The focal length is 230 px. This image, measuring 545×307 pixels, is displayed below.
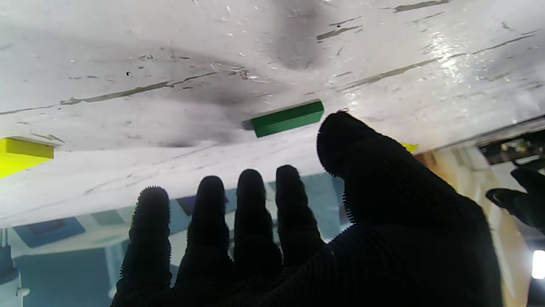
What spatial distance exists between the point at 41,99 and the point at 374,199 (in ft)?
0.38

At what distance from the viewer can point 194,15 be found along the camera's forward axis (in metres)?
0.06

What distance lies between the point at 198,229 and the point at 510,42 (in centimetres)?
19.6

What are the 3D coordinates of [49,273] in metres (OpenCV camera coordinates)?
(-0.369, 0.206, 0.392)

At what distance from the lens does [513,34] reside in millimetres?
118

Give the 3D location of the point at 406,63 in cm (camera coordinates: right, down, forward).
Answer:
(7.4, -4.7, 12.0)

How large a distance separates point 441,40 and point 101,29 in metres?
0.14

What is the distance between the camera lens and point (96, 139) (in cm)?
11.9

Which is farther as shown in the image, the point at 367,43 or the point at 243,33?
the point at 367,43

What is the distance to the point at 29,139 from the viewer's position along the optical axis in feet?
0.34

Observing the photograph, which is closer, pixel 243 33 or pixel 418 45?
pixel 243 33

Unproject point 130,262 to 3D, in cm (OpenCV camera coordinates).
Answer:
(-6.4, 5.2, 10.9)

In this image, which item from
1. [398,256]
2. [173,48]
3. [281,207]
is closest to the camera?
[398,256]

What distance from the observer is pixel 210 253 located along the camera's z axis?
0.11 meters

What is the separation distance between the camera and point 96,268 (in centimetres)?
42.9

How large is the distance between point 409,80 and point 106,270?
0.56 m

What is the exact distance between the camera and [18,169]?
0.380 feet

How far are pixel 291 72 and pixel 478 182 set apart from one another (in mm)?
2379

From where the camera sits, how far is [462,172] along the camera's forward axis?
5.403ft

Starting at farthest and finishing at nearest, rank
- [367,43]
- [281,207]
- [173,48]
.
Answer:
[281,207] > [367,43] > [173,48]

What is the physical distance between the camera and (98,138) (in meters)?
0.12

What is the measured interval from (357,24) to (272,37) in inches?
1.25
